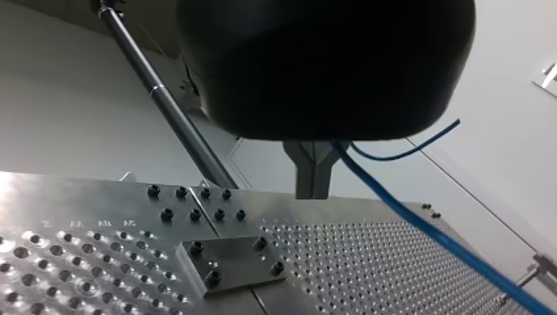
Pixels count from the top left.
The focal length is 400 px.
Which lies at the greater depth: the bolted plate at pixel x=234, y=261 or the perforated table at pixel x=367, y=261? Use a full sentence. Of the bolted plate at pixel x=234, y=261 and the perforated table at pixel x=367, y=261, the more remote from the camera is the perforated table.
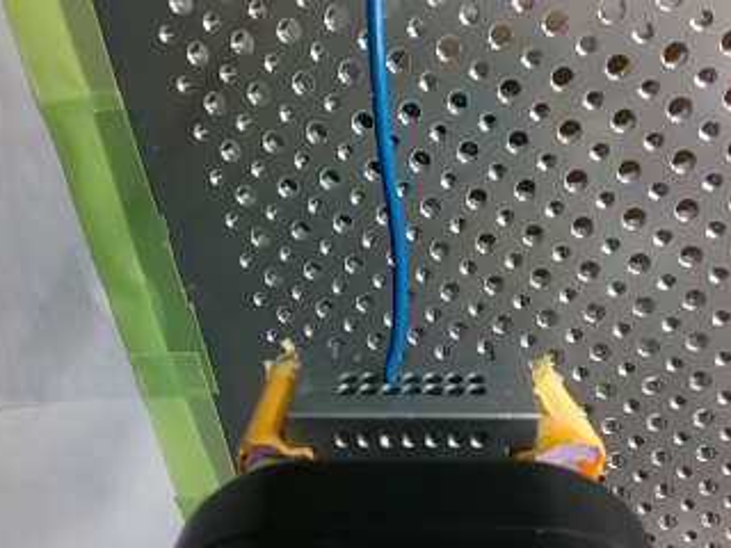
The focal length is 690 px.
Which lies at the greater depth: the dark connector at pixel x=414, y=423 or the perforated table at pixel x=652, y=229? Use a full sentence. Of the dark connector at pixel x=414, y=423 and the perforated table at pixel x=652, y=229, the more remote from the camera is the perforated table.
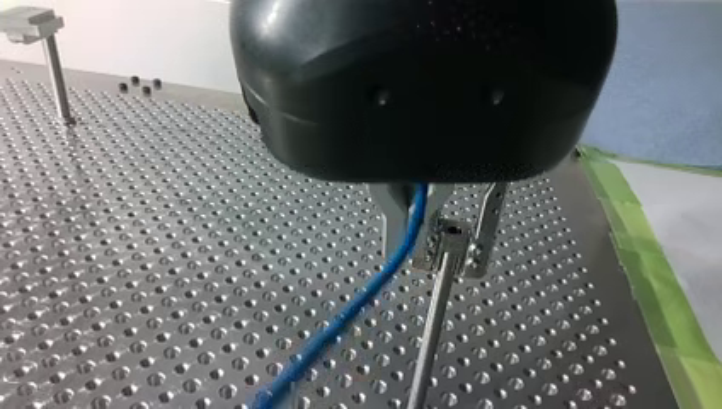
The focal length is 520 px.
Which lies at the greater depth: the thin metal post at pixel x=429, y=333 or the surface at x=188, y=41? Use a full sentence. Of the thin metal post at pixel x=429, y=333 and the surface at x=188, y=41, the more remote from the camera is the surface at x=188, y=41.
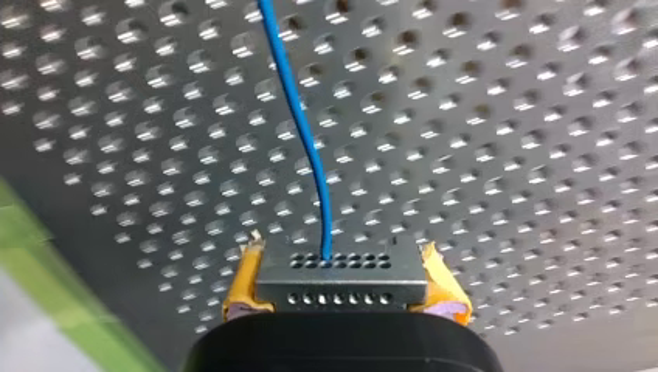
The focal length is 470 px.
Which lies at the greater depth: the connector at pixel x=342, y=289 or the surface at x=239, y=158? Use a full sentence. Of the connector at pixel x=342, y=289 and the surface at x=239, y=158, the more remote from the camera is the surface at x=239, y=158.
